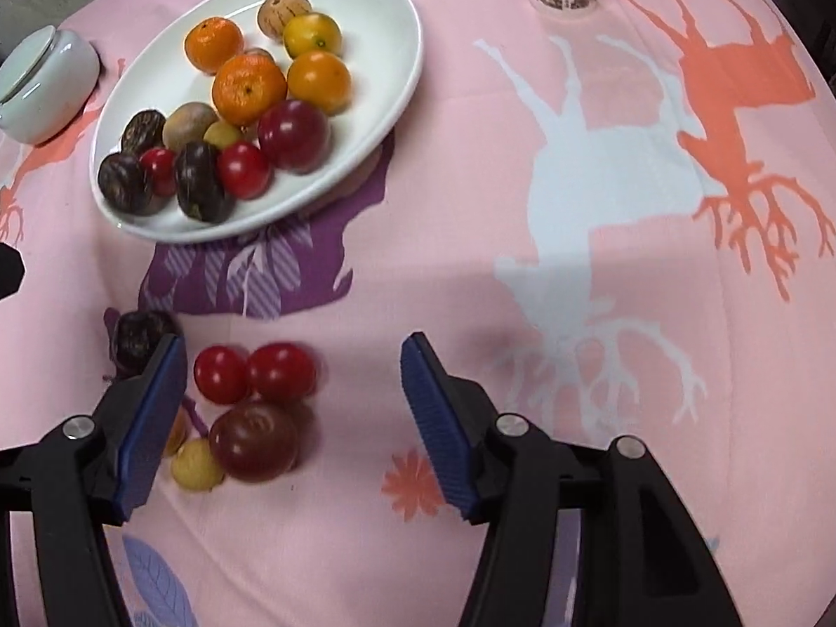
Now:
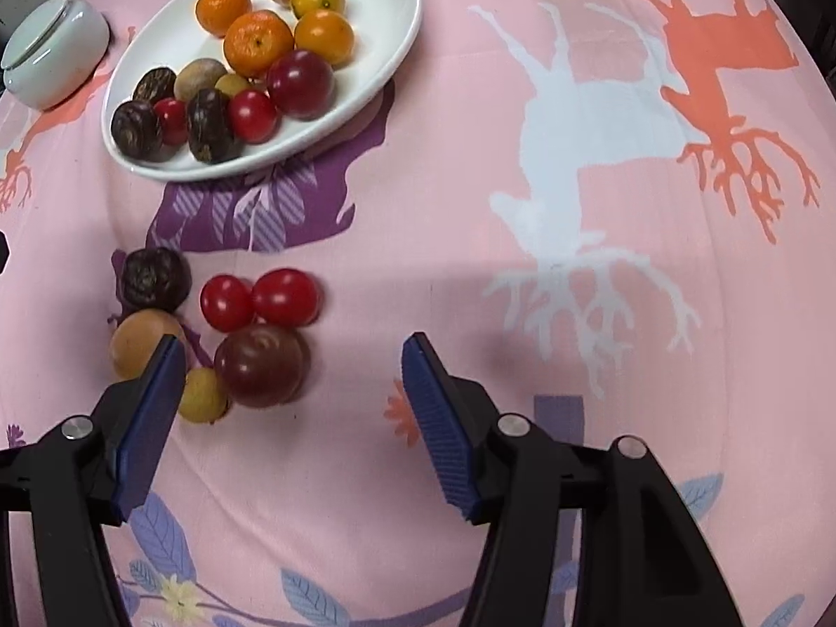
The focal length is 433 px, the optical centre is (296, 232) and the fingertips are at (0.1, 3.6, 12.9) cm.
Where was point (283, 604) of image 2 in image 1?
out of view
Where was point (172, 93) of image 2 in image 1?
[161, 140]
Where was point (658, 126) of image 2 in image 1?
[674, 178]
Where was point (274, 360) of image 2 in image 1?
[268, 439]
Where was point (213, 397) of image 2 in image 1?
[209, 469]
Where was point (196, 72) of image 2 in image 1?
[184, 119]
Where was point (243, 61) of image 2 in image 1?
[233, 110]
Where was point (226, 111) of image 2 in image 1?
[215, 166]
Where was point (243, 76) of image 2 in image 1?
[233, 125]
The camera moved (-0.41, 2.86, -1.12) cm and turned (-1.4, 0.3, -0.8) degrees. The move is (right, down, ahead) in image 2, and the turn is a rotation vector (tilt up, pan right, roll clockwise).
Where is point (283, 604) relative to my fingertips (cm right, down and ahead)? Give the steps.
Match in image 1: out of view, so can't triangulate
Estimated depth ≈ 15.1 cm
Right of the camera ≈ -0.7 cm
Down from the camera ≈ 18.0 cm
Offset = (right, down, depth) - fingertips = (-0.7, 18.0, 15.1) - (0.1, 3.6, 12.9) = (-0.8, 14.4, 2.2) cm
Would the fingertips close on that exact spot? no
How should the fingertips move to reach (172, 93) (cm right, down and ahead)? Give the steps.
Match in image 1: (161, 140)
Lens distortion: too large to triangulate
Estimated depth ≈ 30.6 cm
Right of the camera ≈ -9.4 cm
Down from the camera ≈ -10.6 cm
Offset = (right, down, depth) - fingertips = (-9.4, -10.6, 30.6) - (0.1, 3.6, 12.9) = (-9.5, -14.2, 17.7) cm
Would the fingertips close on that exact spot? no
